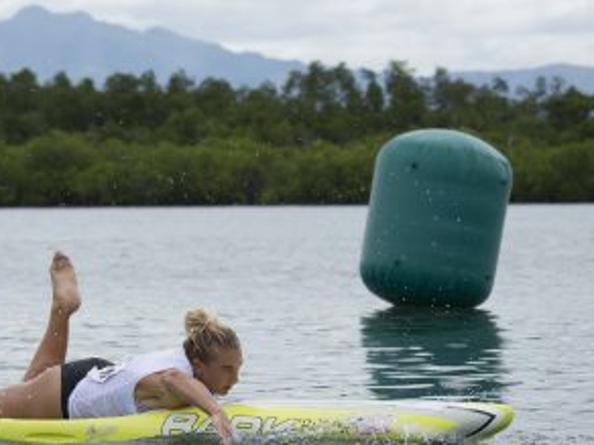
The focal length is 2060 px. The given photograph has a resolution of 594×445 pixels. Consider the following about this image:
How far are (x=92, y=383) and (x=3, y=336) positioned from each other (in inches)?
524

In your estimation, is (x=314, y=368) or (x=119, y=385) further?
(x=314, y=368)

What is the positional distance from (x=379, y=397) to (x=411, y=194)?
907cm

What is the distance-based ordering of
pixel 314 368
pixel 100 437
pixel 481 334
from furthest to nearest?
pixel 481 334 > pixel 314 368 > pixel 100 437

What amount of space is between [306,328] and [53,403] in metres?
14.4

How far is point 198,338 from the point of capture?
45.2 feet

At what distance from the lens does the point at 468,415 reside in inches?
572

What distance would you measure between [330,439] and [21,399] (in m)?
2.28

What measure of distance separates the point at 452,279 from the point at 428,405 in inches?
563

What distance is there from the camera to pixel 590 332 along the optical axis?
2771 centimetres

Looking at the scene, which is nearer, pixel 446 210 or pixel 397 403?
pixel 397 403

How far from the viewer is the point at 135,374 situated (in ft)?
47.5

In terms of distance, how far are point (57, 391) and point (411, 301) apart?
1520 centimetres

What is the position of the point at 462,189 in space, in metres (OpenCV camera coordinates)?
(2.22, -0.43, 27.96)

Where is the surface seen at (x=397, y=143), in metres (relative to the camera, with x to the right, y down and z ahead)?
(1.38, -1.09, 28.69)

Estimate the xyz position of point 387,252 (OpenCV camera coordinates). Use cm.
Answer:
(126, 43, 2905)

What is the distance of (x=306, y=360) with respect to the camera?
2349 cm

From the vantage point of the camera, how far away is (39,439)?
1464 cm

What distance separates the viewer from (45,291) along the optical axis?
4068 cm

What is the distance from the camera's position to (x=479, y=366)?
73.1 ft

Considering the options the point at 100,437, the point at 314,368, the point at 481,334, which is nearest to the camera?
the point at 100,437

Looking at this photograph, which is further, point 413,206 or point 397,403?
point 413,206

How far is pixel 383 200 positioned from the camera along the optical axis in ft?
93.7
